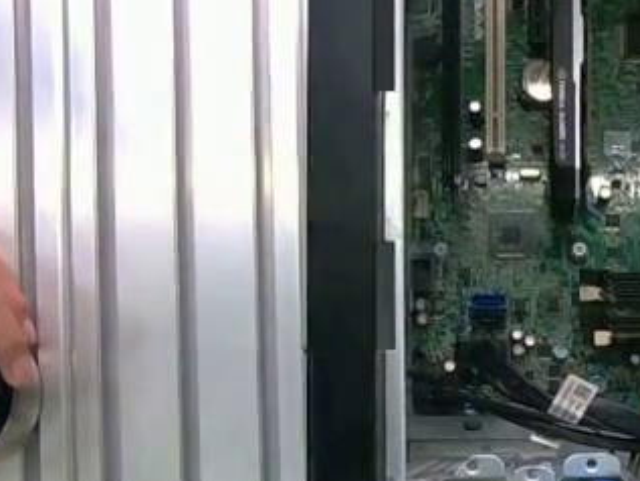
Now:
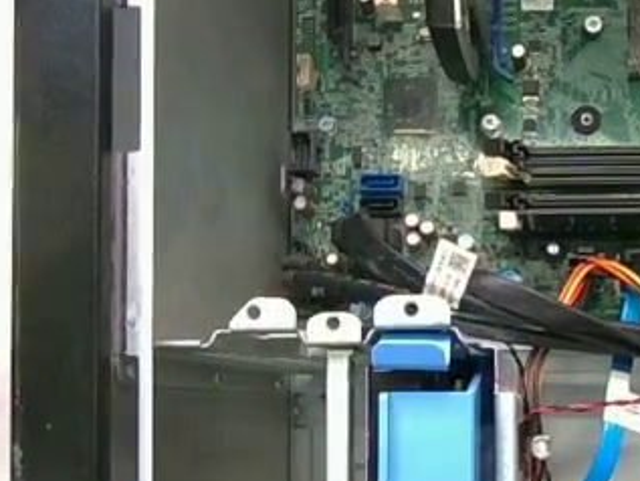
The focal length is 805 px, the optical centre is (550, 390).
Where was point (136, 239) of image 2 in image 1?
[392, 416]
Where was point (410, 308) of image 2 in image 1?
[591, 463]
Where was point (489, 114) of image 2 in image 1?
[578, 242]
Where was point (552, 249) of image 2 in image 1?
[634, 360]
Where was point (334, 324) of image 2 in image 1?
[532, 474]
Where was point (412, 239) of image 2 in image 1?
[517, 350]
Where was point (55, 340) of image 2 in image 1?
out of view
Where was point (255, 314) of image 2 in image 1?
[472, 466]
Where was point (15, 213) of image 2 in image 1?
[309, 401]
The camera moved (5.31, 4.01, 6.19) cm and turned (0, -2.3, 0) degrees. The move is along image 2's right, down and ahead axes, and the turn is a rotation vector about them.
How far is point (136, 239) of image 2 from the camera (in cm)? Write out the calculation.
Match in image 1: (392, 416)
Lens distortion: small
Corrected for the turn = (392, 416) rotated by (0, 2.3, 0) degrees = (425, 416)
Disparity in x = 425 - 136 = 289 px
Pixels from centre = 425 - 550 = -125 px
Depth = (focal length * move right - pixels from centre * move ahead) / disparity = (805 * 5.31 - (-125) * 6.19) / 289 = (4274.55 - (-773.75)) / 289 = 5048.3 / 289 = 17.5 cm
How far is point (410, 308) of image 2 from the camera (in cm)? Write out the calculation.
Match in image 1: (591, 463)
Lens distortion: small
Corrected for the turn = (591, 463) rotated by (0, 2.3, 0) degrees = (623, 463)
Disparity in x = 623 - 410 = 213 px
Pixels from centre = 623 - 550 = 73 px
Depth = (focal length * move right - pixels from centre * move ahead) / disparity = (805 * 5.31 - 73 * 6.19) / 213 = (4274.55 - 451.87) / 213 = 3822.68 / 213 = 17.9 cm
